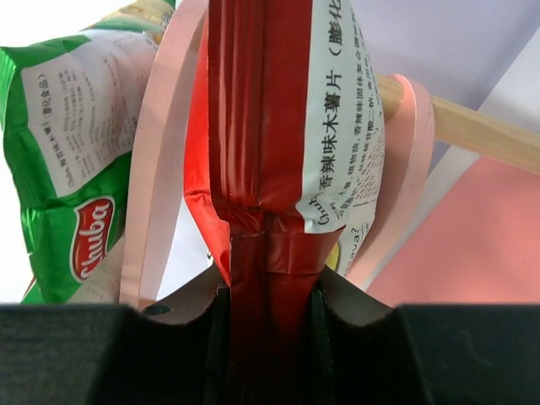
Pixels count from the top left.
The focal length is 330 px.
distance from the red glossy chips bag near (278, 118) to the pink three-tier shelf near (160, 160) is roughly 6 in
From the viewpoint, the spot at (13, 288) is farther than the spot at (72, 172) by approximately 22 in.
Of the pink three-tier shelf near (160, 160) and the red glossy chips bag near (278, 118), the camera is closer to the red glossy chips bag.
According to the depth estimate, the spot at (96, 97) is 7 in from the camera.
